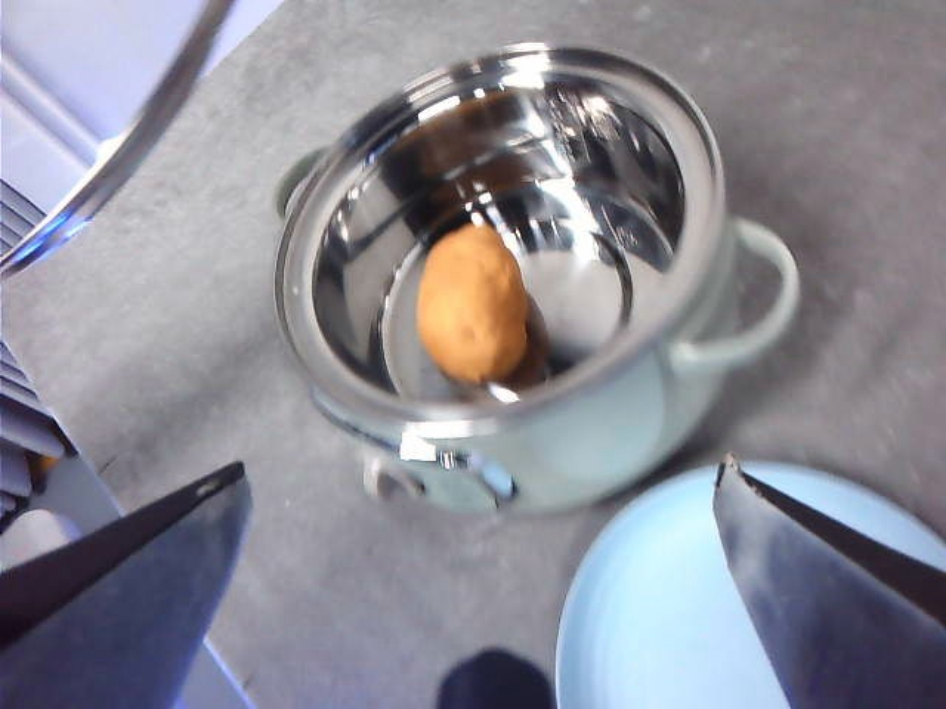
Q: Tell me if the steamer at (591, 399) is on the left or right side of the fingertips as seen in the image.
A: Right
Q: Is the orange-brown potato at (473, 302) at a distance of at most 0.11 m from the gripper's fingertips, in a straight line?
A: No
